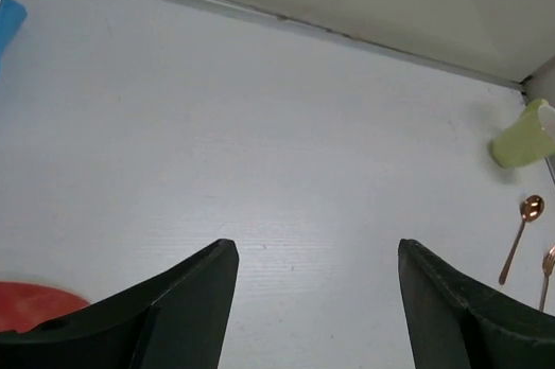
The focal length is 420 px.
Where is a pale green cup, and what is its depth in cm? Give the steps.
Location: (541, 133)
Opposite edges: (514, 124), (547, 156)
Size in the image = sqrt((547 - 514)^2 + (156 - 124)^2) = 46 px
Real size ≈ 7.6 cm
Depth = focal length * real size / size in the image = 420 * 7.6 / 46 = 69.4 cm
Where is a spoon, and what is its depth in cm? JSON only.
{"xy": [532, 207], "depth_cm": 74.5}
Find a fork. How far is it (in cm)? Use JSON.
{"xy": [551, 259], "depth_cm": 73.1}
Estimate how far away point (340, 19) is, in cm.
67.1
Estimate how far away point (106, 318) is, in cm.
7.7
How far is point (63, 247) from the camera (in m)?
0.37
